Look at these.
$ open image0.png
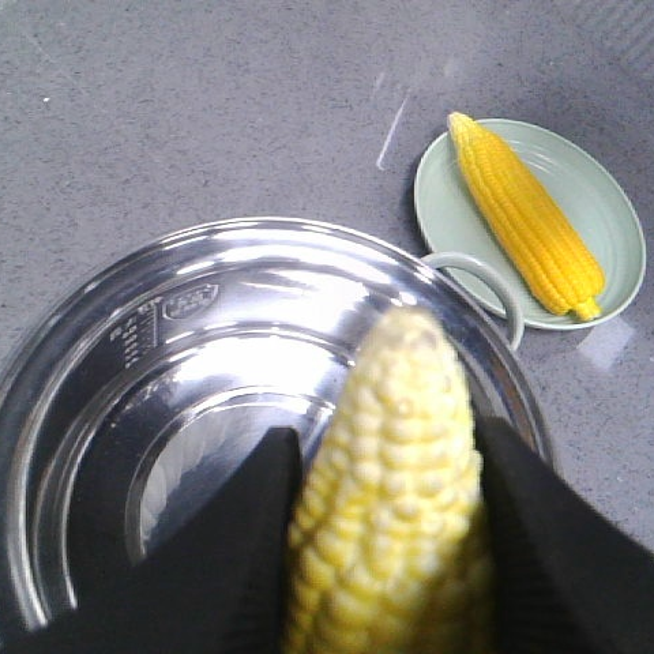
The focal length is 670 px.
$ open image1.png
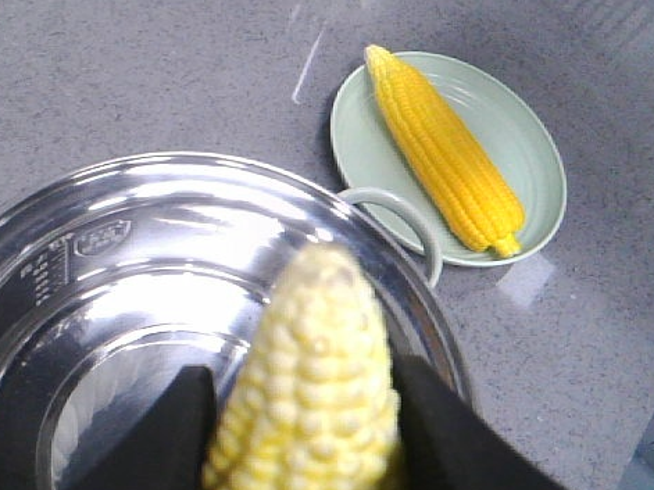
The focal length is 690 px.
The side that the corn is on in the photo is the right.
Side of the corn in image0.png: right.
